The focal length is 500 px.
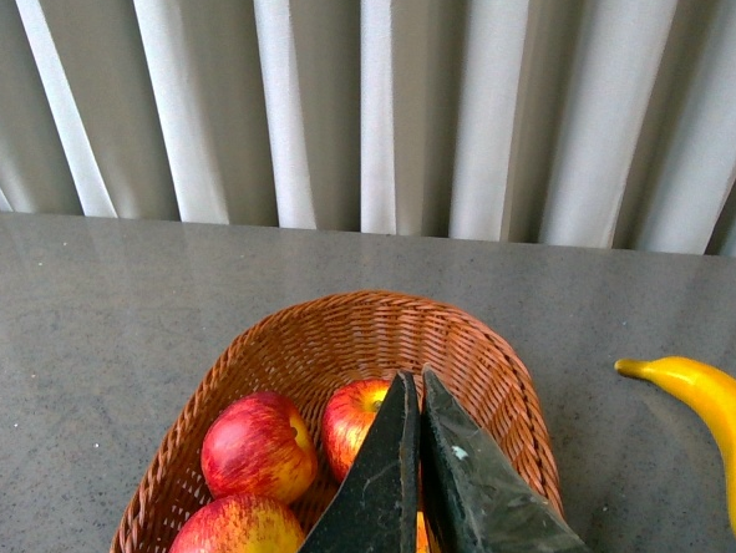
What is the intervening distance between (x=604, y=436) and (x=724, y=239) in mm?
434

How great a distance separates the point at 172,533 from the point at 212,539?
69 millimetres

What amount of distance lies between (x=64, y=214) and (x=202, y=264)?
12.12 inches

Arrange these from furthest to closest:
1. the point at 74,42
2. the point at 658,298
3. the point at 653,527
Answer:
the point at 74,42 → the point at 658,298 → the point at 653,527

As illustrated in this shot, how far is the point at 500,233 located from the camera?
660 mm

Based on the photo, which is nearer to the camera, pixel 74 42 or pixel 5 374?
pixel 5 374

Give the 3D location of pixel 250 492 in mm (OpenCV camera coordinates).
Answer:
(-65, 121, 275)

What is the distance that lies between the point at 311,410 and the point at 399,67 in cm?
38.5

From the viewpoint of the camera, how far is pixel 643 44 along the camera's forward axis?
0.515m

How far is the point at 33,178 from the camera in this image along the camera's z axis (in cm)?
74.1

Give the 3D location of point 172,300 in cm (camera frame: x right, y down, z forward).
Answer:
(-21.9, 2.7, 55.6)

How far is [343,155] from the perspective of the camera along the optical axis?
0.671 metres

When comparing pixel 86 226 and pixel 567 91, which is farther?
pixel 86 226

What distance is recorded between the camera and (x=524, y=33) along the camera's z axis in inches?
20.56

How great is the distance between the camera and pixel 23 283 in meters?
0.595

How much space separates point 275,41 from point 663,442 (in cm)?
55.4

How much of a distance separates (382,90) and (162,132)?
1.118 feet

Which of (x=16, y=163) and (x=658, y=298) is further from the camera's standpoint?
(x=16, y=163)

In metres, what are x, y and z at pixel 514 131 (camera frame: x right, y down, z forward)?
(0.172, -0.169, 0.580)

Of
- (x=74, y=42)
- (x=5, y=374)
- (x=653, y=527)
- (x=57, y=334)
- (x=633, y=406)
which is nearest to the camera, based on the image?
(x=653, y=527)

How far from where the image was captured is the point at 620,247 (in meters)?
0.684

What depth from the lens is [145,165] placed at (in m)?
0.722

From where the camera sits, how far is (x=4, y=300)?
564mm
